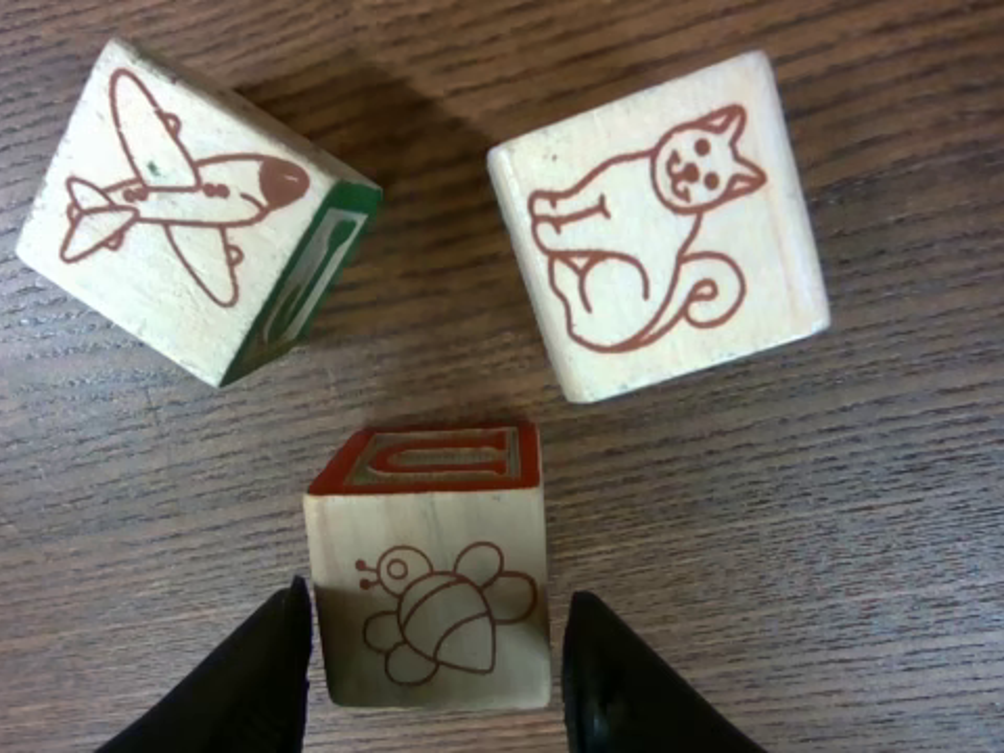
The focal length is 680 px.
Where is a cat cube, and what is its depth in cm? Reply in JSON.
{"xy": [649, 189], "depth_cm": 7.1}
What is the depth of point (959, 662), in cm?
11.0
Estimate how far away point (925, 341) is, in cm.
10.0
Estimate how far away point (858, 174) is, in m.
0.097
